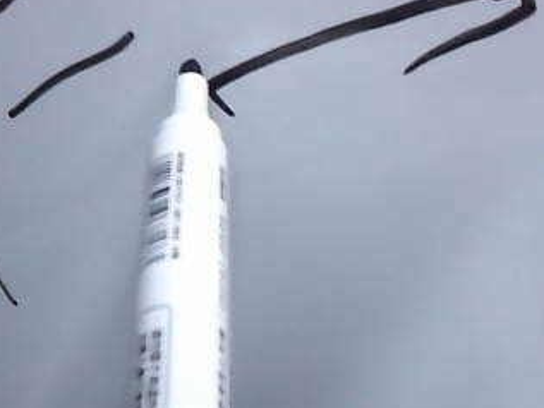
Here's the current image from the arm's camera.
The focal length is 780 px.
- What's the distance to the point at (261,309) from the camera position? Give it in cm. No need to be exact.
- Maybe 20 cm.
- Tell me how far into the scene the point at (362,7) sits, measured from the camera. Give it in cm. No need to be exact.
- It's 15 cm away.
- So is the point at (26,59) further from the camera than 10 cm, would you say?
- Yes.
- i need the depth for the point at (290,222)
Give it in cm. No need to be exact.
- Somewhere near 18 cm.
